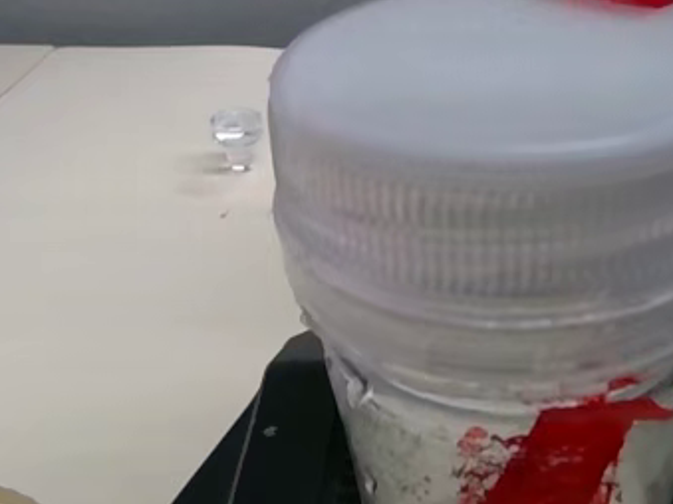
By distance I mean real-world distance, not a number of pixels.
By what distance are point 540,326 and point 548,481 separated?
1.4cm

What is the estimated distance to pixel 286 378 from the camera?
73mm

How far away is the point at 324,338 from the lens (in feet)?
0.20

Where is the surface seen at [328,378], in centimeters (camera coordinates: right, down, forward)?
(-0.1, 1.2, 7.2)

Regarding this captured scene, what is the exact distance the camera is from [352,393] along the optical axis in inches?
2.44

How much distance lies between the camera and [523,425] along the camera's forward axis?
5.5cm

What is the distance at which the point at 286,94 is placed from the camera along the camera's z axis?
0.186 ft

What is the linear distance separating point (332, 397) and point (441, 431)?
1.5cm

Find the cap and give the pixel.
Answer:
(521, 120)

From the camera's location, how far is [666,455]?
0.06 metres

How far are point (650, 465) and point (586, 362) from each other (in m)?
0.01

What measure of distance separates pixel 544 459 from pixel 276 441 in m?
0.02

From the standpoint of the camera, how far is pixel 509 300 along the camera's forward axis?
0.05m

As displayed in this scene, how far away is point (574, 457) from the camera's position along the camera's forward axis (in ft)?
0.18

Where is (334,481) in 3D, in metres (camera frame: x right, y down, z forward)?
(0.000, 0.019, 0.063)
